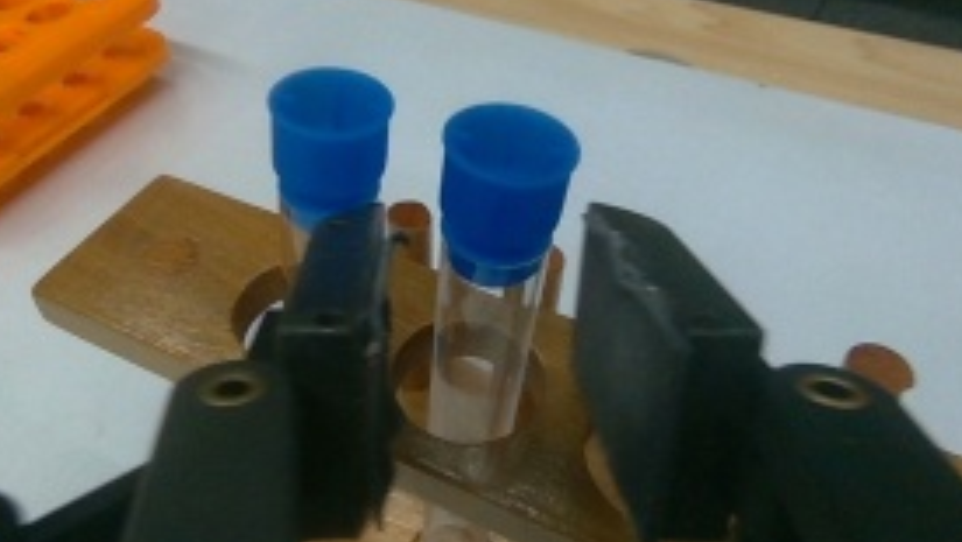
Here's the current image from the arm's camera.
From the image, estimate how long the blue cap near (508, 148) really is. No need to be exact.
approximately 20 millimeters

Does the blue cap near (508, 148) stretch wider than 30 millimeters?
nope

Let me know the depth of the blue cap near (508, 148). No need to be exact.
approximately 88 millimeters

